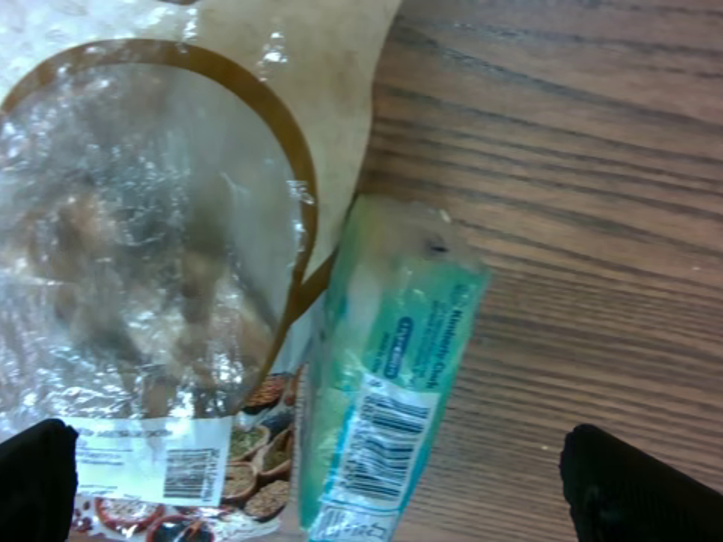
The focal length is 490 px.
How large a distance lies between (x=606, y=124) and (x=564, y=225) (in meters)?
0.03

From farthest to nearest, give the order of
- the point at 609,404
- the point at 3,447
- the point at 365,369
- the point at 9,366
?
the point at 609,404 > the point at 9,366 > the point at 365,369 > the point at 3,447

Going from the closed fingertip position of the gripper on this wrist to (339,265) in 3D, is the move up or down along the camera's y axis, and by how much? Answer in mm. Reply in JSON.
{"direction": "up", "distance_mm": 36}

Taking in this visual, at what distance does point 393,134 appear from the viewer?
0.438 feet

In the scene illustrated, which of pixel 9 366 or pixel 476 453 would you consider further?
pixel 476 453

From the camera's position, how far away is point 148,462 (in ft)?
0.45

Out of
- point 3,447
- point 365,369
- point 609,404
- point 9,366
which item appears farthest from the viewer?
point 609,404

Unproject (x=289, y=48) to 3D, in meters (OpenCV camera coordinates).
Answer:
(-0.017, -0.052, 0.113)

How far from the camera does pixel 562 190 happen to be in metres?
0.14

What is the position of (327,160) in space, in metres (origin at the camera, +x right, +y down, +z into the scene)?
(-0.009, -0.029, 0.127)

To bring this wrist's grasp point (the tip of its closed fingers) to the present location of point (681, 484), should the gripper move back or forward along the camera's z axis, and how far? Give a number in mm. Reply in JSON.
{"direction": "back", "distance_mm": 23}

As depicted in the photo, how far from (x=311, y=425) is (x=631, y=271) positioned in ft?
0.33

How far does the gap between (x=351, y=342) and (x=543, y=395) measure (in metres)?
0.09

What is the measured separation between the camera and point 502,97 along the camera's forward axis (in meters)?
0.13

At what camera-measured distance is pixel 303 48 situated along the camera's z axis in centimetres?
11.4

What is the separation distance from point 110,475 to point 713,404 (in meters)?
0.18

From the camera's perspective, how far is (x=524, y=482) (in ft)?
0.56

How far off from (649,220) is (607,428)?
2.73 inches

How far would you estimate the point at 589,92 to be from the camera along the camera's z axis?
12.8cm

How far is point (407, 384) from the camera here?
97 millimetres

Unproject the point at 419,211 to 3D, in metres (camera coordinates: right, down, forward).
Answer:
(0.015, -0.015, 0.128)

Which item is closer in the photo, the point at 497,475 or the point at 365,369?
the point at 365,369

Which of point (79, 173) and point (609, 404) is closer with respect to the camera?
point (79, 173)

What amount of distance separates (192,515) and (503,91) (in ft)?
0.52

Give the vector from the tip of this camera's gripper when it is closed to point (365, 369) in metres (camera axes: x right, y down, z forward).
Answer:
(0.007, -0.015, 0.002)

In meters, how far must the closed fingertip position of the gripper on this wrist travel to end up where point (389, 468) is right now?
0.02

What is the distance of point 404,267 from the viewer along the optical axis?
9.2cm
